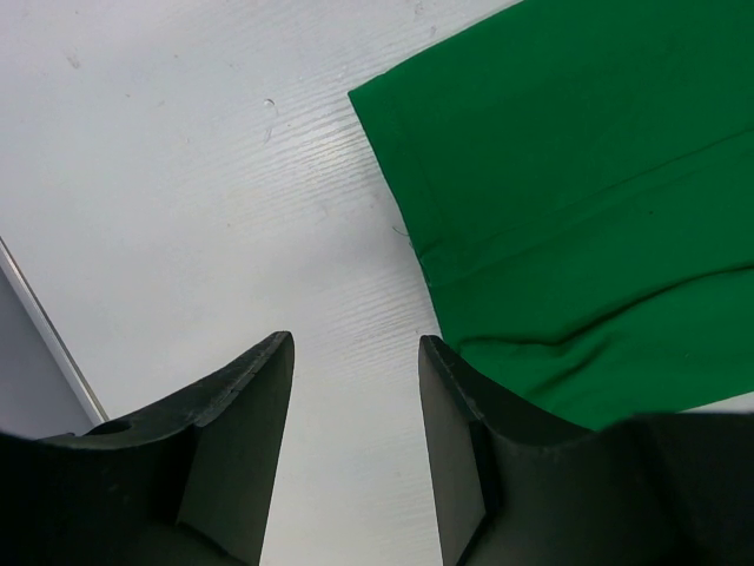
The green cloth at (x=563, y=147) lies to the gripper's right.
